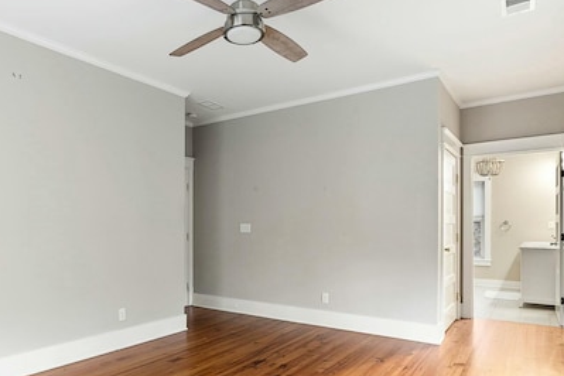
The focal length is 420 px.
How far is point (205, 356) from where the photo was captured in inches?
148

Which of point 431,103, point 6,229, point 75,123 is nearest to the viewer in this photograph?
point 6,229

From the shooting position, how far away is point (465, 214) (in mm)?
5772

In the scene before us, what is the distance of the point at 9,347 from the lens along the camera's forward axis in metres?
2.99

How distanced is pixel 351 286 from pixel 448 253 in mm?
1230

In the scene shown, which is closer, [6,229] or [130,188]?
[6,229]

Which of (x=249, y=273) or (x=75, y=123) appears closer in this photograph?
(x=75, y=123)

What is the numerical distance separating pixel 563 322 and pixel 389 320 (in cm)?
228

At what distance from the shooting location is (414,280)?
4.59 m

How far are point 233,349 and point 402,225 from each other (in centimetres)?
225

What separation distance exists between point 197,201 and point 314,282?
2242 millimetres

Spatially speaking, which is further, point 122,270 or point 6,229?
point 122,270

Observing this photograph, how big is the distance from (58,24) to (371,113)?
3.30 meters

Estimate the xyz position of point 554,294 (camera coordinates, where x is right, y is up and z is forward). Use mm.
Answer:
(3862, -1559, 6361)

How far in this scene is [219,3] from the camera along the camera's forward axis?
2511 mm

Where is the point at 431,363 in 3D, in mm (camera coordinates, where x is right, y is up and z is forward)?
(1323, -1583, 3781)

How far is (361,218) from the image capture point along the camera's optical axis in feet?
16.3

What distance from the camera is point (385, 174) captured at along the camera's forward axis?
4876 millimetres

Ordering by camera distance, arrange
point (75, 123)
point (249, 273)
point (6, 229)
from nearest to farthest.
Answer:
point (6, 229)
point (75, 123)
point (249, 273)

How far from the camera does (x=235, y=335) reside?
4554mm

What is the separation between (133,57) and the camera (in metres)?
3.92

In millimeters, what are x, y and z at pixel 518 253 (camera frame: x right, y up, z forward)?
(4303, -1253, 8194)

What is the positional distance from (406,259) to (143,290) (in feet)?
9.36
